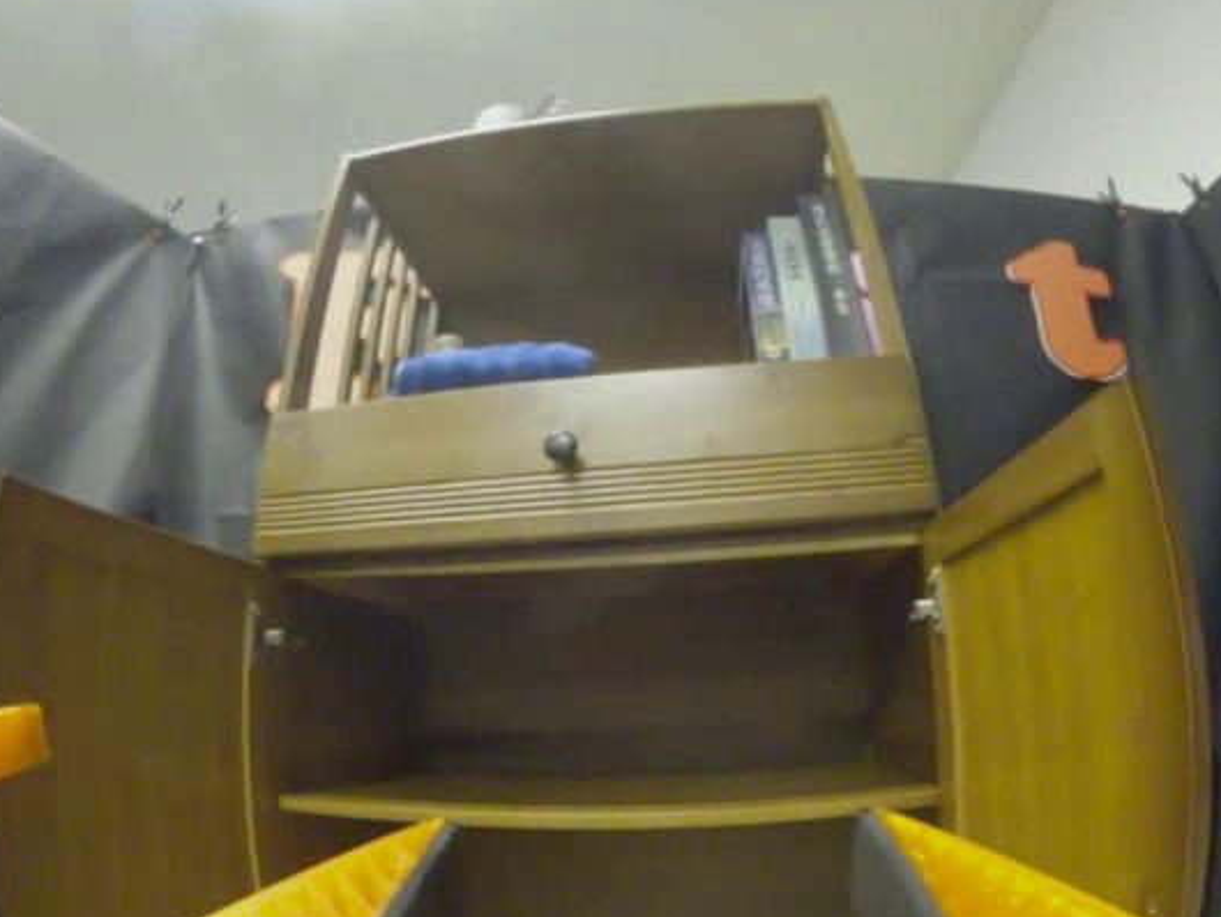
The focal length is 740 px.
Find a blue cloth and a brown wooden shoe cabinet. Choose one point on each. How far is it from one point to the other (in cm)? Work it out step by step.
Blue cloth: pixel (491, 365), depth ≈ 61.7 cm
Brown wooden shoe cabinet: pixel (590, 468), depth ≈ 55.7 cm
Offset in the image plane ≈ 14.2 cm
Depth offset = 61.7 - 55.7 = 6.0 cm
Total distance = √(offset in the image plane² + depth offset²) = √(14.2² + 6.0²) = 15.4 cm
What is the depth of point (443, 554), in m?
0.557
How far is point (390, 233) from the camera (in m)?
0.903
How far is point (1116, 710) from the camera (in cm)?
27.7
